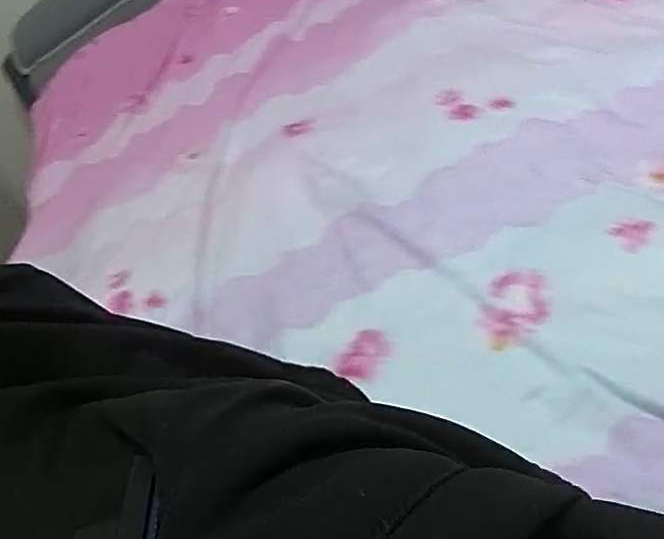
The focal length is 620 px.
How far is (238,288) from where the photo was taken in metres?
0.750

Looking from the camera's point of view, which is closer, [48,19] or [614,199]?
[614,199]

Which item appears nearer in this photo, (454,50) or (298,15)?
(454,50)

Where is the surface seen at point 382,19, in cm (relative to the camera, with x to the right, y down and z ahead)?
(10.9, -45.6, 107.3)

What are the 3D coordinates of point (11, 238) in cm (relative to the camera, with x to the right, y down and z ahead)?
(-120.3, -13.3, 211.8)

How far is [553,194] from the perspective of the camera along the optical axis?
0.640 meters

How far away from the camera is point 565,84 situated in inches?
29.11

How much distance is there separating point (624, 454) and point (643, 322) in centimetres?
12.3

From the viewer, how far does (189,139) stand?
43.16 inches

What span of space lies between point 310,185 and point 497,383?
390mm

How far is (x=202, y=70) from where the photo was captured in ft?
4.227

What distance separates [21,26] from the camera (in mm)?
1762

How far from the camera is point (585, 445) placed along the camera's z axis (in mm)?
461

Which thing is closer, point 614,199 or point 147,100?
point 614,199

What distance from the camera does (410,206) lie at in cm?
71.2

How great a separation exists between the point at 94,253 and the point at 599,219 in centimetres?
75.6

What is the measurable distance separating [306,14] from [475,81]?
0.583m
